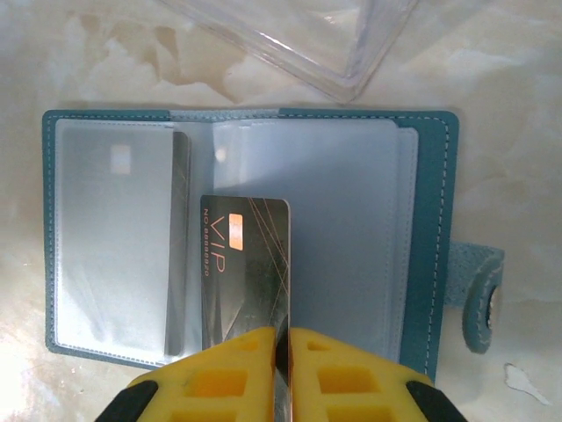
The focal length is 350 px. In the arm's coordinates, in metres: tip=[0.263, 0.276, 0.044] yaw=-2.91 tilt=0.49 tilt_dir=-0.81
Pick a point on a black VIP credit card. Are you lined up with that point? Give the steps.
Black VIP credit card: at (244, 230)
Where the gripper would land: (306, 310)
Gap right in the picture ≈ -0.013 m
Gap up in the picture ≈ 0.030 m
Picture right, in the arm's axes = (cos(yaw), sin(yaw)) = (cos(-2.91), sin(-2.91)) = (-0.973, -0.230)
Picture up, in the arm's axes = (-sin(yaw), cos(yaw)) = (0.230, -0.973)
Move = gap right · picture right + gap up · picture up = -0.013 · (-0.973, -0.230) + 0.030 · (0.230, -0.973) = (0.020, -0.026) m
New position = tip + move = (0.263, 0.276) + (0.020, -0.026) = (0.283, 0.250) m
Length of the move = √(0.020² + (-0.026)²) = 0.033 m
Lined up (within 0.02 m)? 0.033 ≥ 0.02, so no
